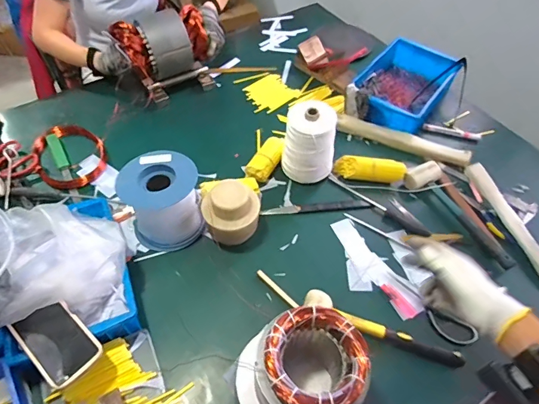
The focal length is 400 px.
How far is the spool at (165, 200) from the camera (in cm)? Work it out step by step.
Edges: (159, 150), (159, 251)
Physical span parallel to the image plane ≈ 20.4 cm
Apparent span = 251 − 150 = 101 px
Depth = focal length × physical span ÷ apparent span = 400 × 20.4 ÷ 101 = 80.8 cm
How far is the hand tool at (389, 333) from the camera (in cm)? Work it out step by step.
Edges: (305, 294), (462, 366)
Physical span parallel to the image plane ≈ 30.5 cm
Apparent span = √((462 − 305)² + (366 − 294)²) = 173 px
Depth = focal length × physical span ÷ apparent span = 400 × 30.5 ÷ 173 = 70.5 cm
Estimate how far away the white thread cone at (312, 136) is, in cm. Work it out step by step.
Edges: (313, 99), (303, 184)
Physical span parallel to the image plane ≈ 18.8 cm
Apparent span = √((313 − 303)² + (184 − 99)²) = 86 px
Depth = focal length × physical span ÷ apparent span = 400 × 18.8 ÷ 86 = 87.4 cm
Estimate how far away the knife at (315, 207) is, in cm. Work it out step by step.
Edges: (260, 211), (367, 203)
Physical span parallel to the image plane ≈ 23.8 cm
Apparent span = √((367 − 260)² + (211 − 203)²) = 107 px
Depth = focal length × physical span ÷ apparent span = 400 × 23.8 ÷ 107 = 89.0 cm
